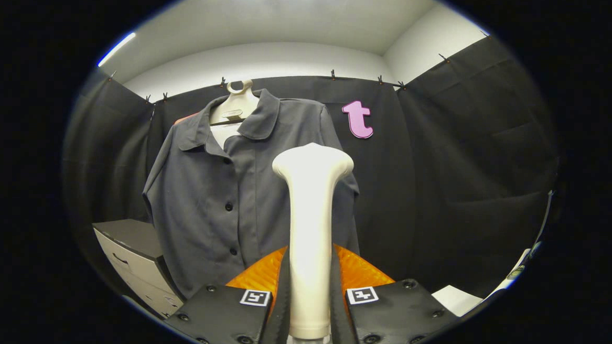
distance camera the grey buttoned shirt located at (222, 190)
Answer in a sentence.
Looking through the camera, the grey buttoned shirt located at (222, 190) is about 30.1 centimetres away.
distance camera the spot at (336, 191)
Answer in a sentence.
Looking through the camera, the spot at (336, 191) is about 28.8 centimetres away.
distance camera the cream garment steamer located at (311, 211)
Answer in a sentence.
Looking through the camera, the cream garment steamer located at (311, 211) is about 13.9 centimetres away.
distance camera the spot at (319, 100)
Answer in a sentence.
Looking through the camera, the spot at (319, 100) is about 104.8 centimetres away.
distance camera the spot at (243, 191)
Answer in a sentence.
Looking through the camera, the spot at (243, 191) is about 30.6 centimetres away.
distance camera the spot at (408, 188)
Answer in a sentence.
Looking through the camera, the spot at (408, 188) is about 99.1 centimetres away.
